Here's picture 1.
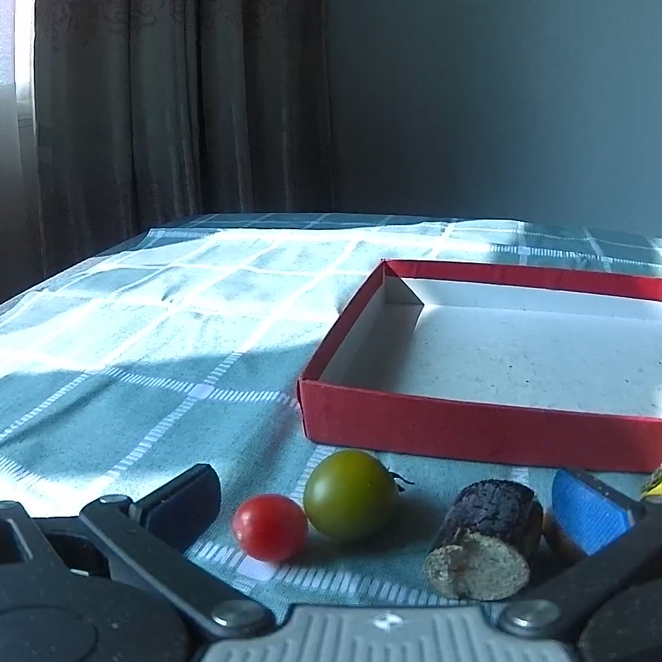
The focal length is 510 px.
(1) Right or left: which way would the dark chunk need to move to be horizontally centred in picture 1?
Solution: Left
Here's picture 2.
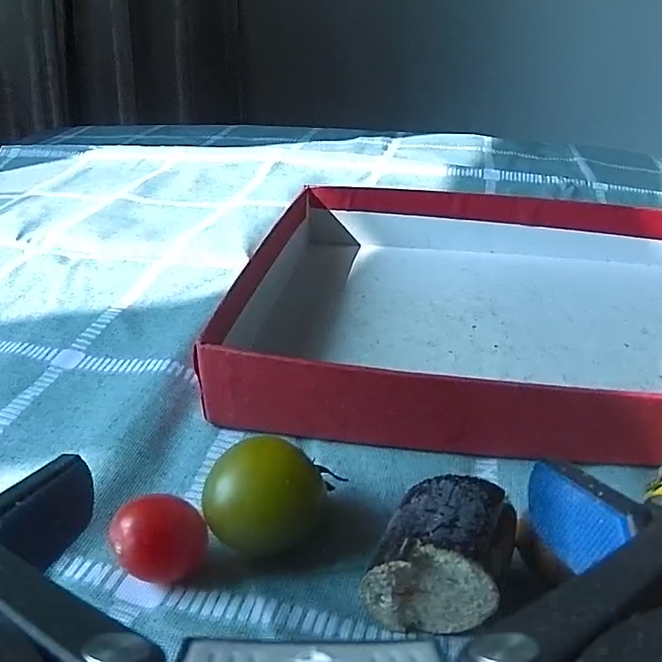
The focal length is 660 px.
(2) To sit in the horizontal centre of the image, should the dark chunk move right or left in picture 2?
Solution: Left
